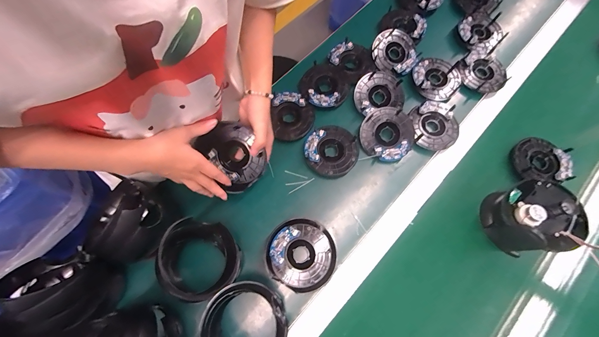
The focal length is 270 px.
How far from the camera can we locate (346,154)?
51.4 cm

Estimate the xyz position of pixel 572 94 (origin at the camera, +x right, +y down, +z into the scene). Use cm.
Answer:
(76.7, -20.8, 75.5)

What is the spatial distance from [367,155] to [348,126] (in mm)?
69

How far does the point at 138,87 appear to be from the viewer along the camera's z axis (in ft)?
0.84

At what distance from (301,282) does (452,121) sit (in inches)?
16.91

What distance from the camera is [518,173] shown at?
0.52 metres

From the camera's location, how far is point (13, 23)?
0.16 m

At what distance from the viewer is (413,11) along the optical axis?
2.050 ft

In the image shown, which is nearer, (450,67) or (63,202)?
(63,202)

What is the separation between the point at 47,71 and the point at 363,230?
450mm

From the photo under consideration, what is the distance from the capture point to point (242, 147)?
447 millimetres

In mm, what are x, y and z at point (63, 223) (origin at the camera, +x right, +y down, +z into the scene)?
(-439, 102, 500)

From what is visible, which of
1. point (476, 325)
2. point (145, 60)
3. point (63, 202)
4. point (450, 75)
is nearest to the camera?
point (145, 60)

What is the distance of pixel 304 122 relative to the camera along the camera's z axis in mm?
541

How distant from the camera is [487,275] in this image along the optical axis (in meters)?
0.47

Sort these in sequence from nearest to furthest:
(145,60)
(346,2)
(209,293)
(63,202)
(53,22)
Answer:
(53,22)
(145,60)
(209,293)
(63,202)
(346,2)

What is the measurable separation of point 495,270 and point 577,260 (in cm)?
16.2

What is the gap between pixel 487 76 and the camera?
581 millimetres

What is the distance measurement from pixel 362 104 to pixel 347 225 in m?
0.24

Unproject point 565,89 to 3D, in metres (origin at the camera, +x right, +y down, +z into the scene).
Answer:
(0.760, -0.225, 0.767)

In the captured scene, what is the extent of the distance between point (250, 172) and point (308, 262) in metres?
0.18

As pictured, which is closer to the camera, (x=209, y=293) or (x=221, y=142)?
(x=209, y=293)

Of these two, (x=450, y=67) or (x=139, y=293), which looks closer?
(x=139, y=293)
